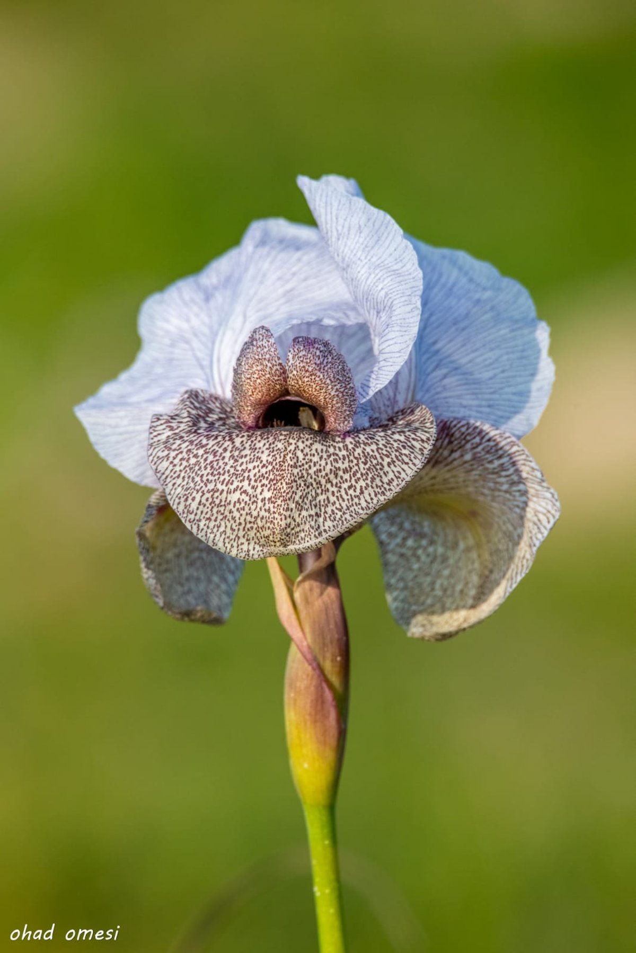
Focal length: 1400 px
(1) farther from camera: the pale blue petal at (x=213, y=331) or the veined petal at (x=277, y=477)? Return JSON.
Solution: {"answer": "pale blue petal"}
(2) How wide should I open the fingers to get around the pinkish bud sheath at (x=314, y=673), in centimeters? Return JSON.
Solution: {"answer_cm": 1.3}
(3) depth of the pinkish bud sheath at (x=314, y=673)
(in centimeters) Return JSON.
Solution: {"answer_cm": 28.0}
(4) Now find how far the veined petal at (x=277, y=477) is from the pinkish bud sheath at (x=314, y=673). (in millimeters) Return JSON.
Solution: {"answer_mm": 47}
